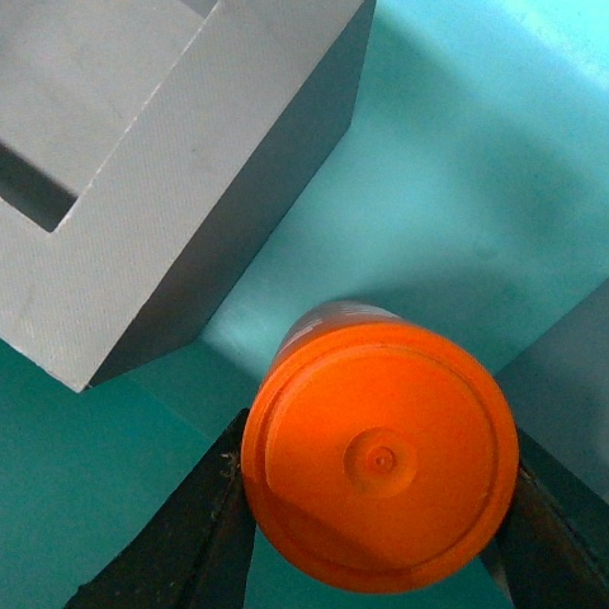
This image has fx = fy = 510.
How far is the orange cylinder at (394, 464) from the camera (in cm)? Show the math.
Physical size: about 4.3 cm
Edge pixels: (255, 400), (504, 516)
Size in the image = sqrt((504 - 255)^2 + (516 - 400)^2) = 275 px
Distance = focal length * physical size / size in the image = 510 * 4.3 / 275 = 8.0 cm
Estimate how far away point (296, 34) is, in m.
0.084
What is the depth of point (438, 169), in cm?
16.6
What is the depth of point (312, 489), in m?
0.079
